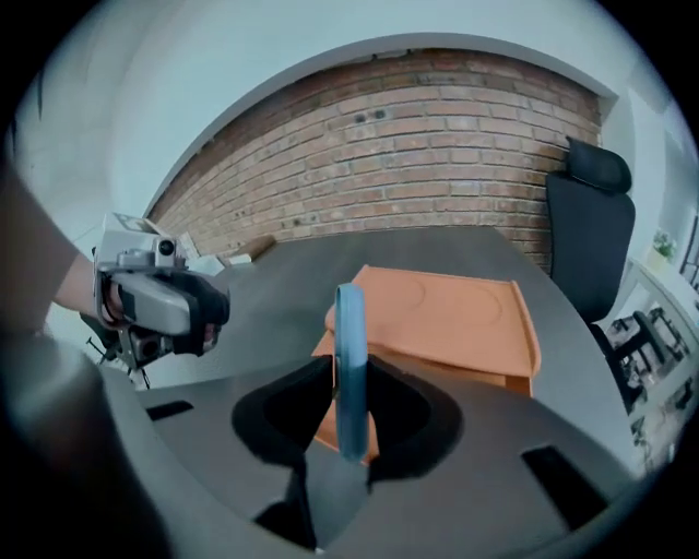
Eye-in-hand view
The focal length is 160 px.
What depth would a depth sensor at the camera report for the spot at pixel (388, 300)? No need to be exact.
Roughly 22 cm.
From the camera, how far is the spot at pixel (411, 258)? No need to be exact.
Roughly 44 cm.
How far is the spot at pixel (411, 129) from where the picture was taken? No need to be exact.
Roughly 42 cm.
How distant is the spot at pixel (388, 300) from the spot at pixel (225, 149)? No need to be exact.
Roughly 106 cm.
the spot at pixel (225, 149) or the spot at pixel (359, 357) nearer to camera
The spot at pixel (359, 357).
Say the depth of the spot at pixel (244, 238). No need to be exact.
Roughly 92 cm.
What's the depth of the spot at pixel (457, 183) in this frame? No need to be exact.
Roughly 48 cm.
